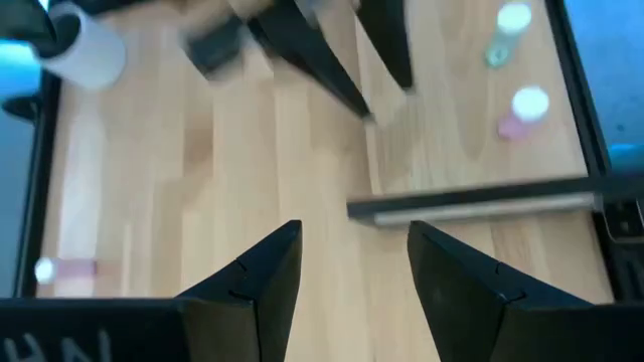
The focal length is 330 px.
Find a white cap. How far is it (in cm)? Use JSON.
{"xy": [530, 101], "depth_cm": 26.0}
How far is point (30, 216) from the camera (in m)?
0.479
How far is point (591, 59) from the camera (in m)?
1.126
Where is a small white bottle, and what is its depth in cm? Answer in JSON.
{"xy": [513, 18], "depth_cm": 27.8}
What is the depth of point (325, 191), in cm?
39.7
